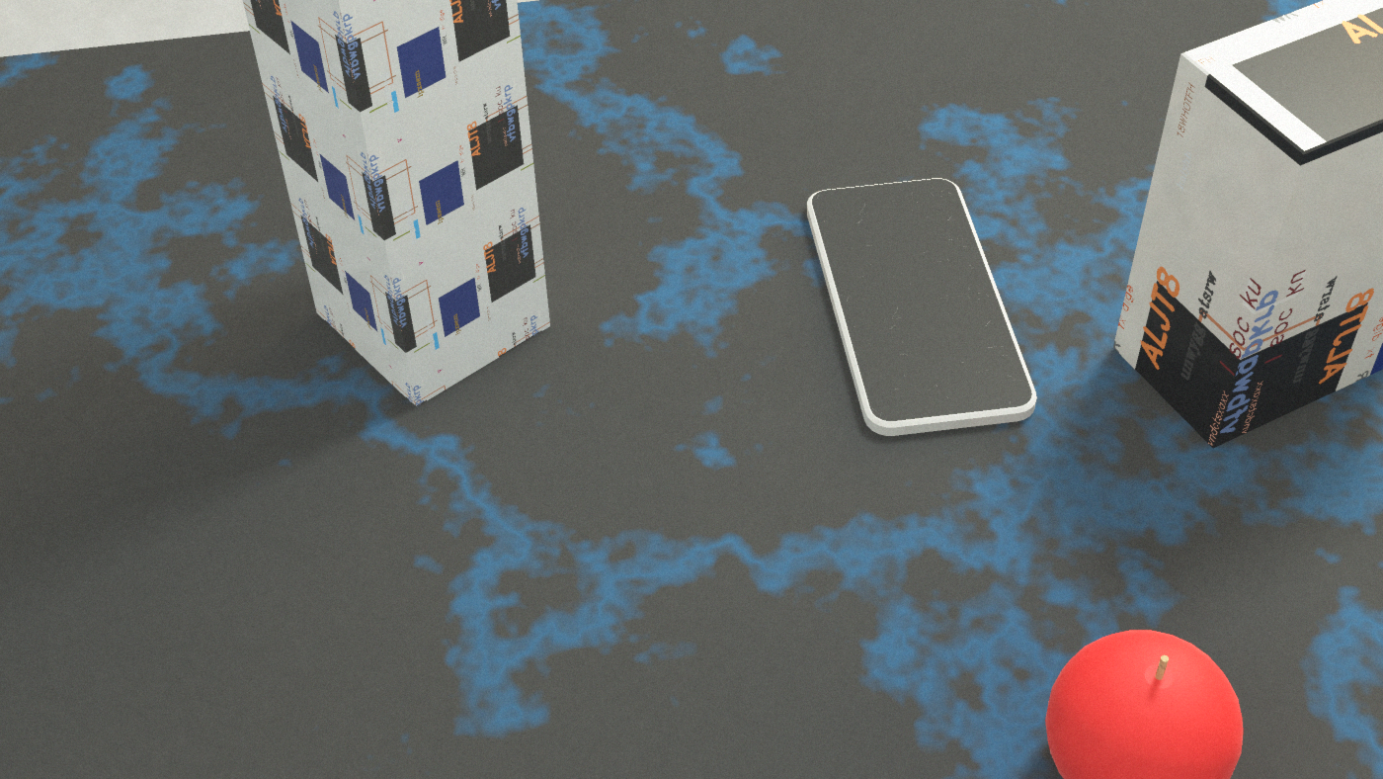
**Question:** Camera-to-phone at pixel (918, 308) range (cm)?
**Answer:** Relative to the camera, the phone at pixel (918, 308) sits at a depth of 74.6 cm.

**Question:** Camera-to-point at (1049, 23) range (cm)?
**Answer:** Relative to the camera, the point at (1049, 23) sits at a depth of 89.7 cm.

**Question:** Camera-to-point at (467, 291) range (cm)?
**Answer:** Relative to the camera, the point at (467, 291) sits at a depth of 70.3 cm.

